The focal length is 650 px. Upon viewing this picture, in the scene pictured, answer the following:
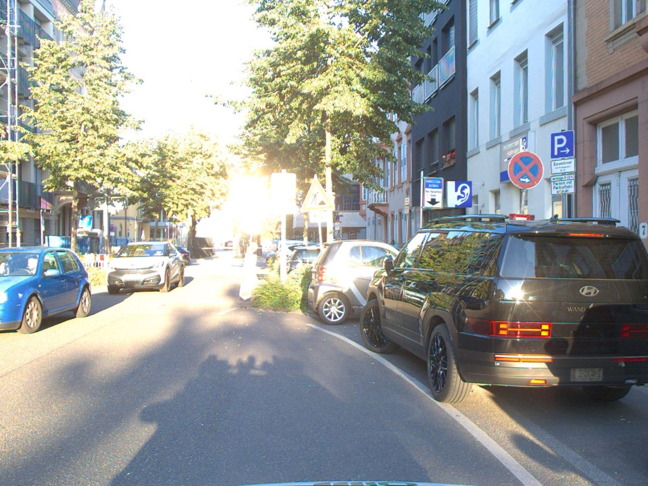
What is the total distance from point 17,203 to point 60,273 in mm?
19266

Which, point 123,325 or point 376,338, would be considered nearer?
point 376,338

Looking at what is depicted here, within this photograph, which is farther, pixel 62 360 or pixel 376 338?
pixel 376 338

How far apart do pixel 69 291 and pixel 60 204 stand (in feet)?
98.1

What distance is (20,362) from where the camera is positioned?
8.38 metres

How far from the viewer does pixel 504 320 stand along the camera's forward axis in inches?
214

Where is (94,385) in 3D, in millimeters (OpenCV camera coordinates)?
(-2419, 1431, 6916)

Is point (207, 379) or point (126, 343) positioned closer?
point (207, 379)

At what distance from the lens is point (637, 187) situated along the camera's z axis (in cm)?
1262

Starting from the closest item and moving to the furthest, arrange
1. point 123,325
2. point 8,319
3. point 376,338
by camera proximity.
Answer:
point 376,338 → point 8,319 → point 123,325

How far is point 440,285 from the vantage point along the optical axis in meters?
6.69

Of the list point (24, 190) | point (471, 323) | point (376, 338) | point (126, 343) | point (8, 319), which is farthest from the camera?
point (24, 190)

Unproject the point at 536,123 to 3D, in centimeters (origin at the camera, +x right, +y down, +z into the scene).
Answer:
(550, -296, 1685)

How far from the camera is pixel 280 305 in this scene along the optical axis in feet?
50.1

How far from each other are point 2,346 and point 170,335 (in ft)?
8.08

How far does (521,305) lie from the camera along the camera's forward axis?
532cm

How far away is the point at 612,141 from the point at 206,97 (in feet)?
33.7

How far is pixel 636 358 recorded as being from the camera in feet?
17.6

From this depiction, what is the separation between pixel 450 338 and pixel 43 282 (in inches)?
315

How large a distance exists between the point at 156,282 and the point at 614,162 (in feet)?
44.5

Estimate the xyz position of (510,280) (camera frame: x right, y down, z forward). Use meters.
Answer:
(1.54, 0.29, 5.37)

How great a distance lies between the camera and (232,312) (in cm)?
1482

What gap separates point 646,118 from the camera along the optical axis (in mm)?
11761
